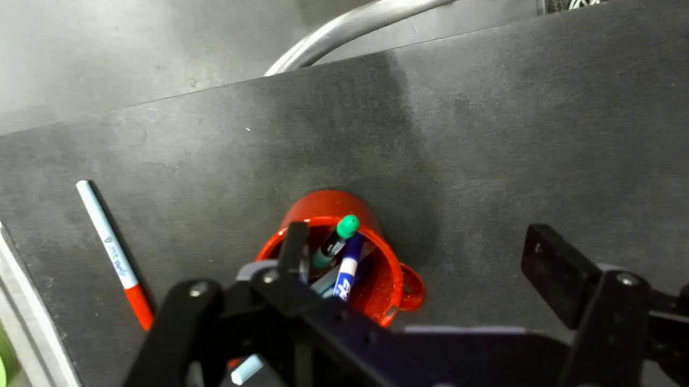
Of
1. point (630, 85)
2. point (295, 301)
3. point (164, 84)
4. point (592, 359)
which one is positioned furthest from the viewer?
point (164, 84)

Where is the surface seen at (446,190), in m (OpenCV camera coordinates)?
(0.078, -0.002, 0.305)

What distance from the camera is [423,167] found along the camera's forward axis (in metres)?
0.300

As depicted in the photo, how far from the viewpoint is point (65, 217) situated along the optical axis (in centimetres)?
31.6

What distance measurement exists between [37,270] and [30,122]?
1097 mm

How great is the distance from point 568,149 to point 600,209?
2.23 inches

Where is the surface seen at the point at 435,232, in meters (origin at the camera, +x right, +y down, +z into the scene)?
(0.072, 0.031, 0.314)

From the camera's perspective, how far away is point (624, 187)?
0.301 meters

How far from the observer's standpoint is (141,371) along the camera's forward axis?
0.259 ft

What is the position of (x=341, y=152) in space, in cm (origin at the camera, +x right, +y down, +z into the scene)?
(-0.3, -3.1, 29.8)

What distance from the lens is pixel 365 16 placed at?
35.1 cm

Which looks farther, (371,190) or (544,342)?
(371,190)

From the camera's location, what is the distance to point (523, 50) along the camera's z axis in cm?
27.7

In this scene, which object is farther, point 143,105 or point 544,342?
point 143,105

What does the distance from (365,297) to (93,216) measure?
22.0cm

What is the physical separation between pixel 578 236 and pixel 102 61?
1.241 metres

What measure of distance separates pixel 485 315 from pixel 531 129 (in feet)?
0.518

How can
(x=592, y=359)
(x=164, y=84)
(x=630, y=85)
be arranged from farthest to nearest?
(x=164, y=84) → (x=630, y=85) → (x=592, y=359)

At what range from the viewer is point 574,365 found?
0.073 meters

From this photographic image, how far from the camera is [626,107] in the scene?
0.286 metres

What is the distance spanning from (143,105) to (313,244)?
163mm

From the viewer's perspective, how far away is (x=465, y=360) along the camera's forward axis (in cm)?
8.3

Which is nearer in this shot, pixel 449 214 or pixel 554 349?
pixel 554 349
